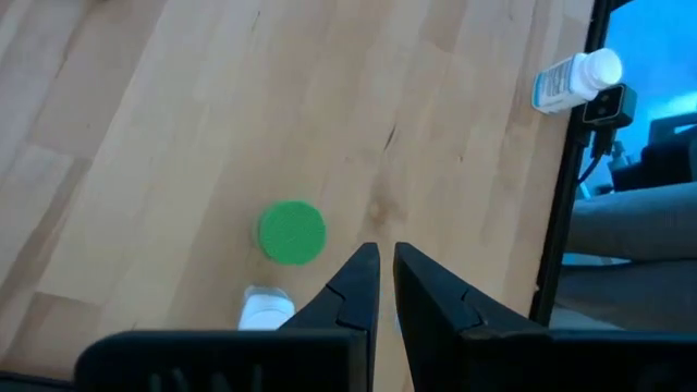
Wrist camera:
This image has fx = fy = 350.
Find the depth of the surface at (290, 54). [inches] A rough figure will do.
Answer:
Approx. 14 in
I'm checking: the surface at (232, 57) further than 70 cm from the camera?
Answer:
No
